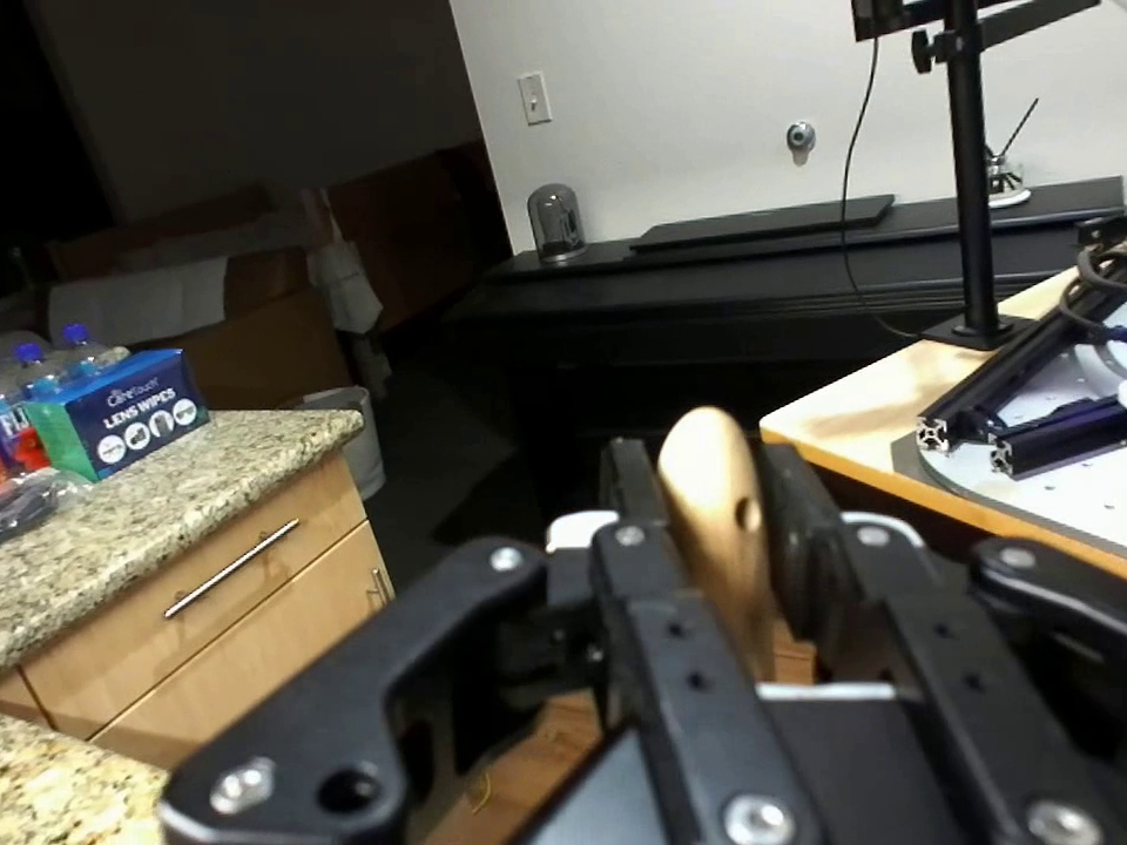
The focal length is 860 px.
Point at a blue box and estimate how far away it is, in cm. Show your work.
Position in the image: (127, 412)
Opposite edges: (99, 374), (140, 459)
Size in pixels = √((140 − 99)² + (459 − 374)²) = 94 px
True size ≈ 12.3 cm
Distance = focal length × true size / size in pixels = 860 × 12.3 / 94 = 112.5 cm
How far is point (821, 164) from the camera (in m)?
1.797
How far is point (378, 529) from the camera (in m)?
2.609
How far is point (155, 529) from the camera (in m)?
0.939
